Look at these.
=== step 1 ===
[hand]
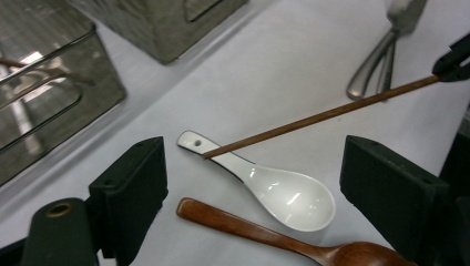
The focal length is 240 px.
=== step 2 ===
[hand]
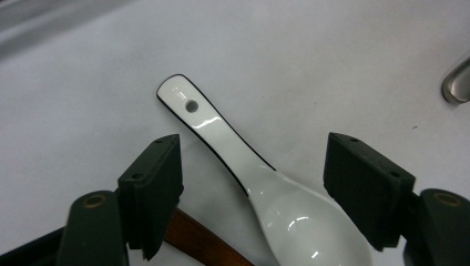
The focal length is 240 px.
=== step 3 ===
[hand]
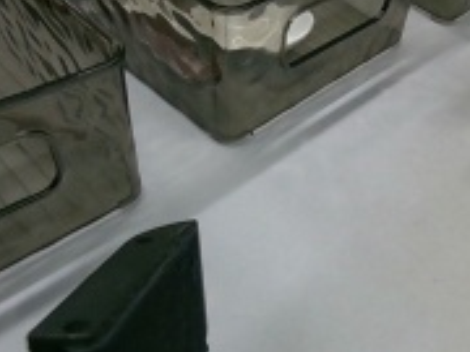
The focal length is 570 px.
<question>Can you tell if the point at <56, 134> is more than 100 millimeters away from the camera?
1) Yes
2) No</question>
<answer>1)</answer>
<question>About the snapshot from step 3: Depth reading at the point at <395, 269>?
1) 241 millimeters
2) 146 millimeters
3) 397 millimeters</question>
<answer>1)</answer>
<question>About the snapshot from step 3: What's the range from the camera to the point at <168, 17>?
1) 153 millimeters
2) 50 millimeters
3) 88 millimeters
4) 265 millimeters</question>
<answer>4)</answer>
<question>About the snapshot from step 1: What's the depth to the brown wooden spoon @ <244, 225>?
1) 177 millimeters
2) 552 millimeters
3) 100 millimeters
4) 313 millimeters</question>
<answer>1)</answer>
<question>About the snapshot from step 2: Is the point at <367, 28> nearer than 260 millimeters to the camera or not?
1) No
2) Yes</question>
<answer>2)</answer>
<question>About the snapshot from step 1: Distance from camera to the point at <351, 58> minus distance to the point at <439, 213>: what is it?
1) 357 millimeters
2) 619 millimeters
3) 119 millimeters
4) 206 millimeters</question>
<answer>4)</answer>
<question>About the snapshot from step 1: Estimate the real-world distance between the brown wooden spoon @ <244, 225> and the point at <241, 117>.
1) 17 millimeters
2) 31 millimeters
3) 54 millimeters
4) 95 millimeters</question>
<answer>4)</answer>
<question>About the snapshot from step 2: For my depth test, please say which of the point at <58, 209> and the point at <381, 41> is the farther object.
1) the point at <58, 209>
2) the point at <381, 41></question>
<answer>2)</answer>
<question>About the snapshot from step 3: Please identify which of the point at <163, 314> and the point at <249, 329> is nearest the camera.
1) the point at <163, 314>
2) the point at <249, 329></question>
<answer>1)</answer>
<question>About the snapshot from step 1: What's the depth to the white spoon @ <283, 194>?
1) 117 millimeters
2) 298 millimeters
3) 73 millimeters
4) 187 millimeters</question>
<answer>4)</answer>
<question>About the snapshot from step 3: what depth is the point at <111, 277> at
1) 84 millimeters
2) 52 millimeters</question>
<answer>1)</answer>
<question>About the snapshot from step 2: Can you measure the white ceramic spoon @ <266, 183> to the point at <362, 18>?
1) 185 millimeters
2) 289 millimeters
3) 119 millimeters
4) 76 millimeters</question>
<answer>3)</answer>
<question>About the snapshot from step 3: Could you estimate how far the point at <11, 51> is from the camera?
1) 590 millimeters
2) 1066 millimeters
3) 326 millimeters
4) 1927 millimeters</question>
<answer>3)</answer>
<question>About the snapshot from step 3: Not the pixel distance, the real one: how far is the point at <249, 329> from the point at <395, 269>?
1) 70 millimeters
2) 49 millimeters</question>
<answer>1)</answer>
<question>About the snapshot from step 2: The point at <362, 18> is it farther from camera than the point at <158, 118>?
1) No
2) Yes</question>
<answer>2)</answer>
